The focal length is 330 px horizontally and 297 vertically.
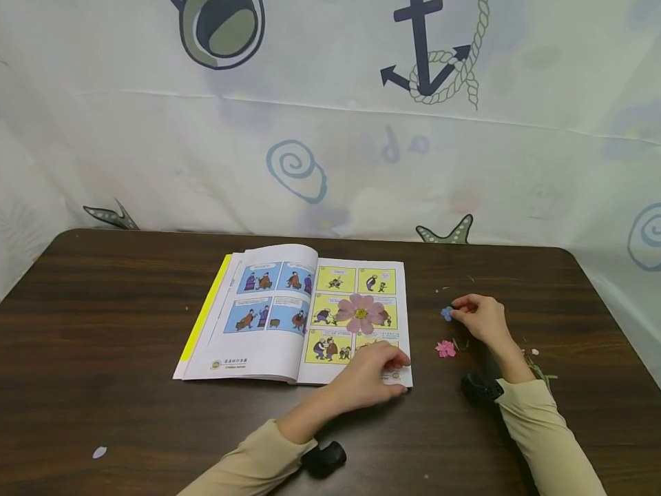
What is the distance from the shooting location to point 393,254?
66.1cm

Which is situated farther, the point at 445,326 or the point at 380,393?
the point at 445,326

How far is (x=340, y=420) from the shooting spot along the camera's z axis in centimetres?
43.6

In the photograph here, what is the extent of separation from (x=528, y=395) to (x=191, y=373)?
43.3 cm

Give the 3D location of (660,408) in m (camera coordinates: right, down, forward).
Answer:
(0.496, 0.269, 0.448)

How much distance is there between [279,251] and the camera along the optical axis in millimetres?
592

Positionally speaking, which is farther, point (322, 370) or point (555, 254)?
point (555, 254)

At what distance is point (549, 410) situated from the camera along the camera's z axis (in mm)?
368

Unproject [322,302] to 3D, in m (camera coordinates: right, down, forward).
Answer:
(-0.012, 0.099, 0.544)

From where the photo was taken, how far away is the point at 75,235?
66.1 centimetres

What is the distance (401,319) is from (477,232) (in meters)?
0.293

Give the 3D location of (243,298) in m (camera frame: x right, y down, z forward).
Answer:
(-0.134, 0.087, 0.532)

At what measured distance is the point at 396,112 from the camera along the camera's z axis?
19.61 inches

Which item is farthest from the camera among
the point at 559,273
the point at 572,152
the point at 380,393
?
the point at 559,273

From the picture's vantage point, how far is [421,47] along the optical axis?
0.431 m

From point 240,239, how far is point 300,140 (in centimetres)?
26.8

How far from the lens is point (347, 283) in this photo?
570mm

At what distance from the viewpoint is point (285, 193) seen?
2.015 ft

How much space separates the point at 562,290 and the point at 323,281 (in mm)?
458

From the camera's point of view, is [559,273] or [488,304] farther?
[559,273]

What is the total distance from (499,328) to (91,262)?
667mm

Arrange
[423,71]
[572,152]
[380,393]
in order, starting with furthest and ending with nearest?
[572,152], [423,71], [380,393]

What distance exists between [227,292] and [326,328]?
6.82 inches
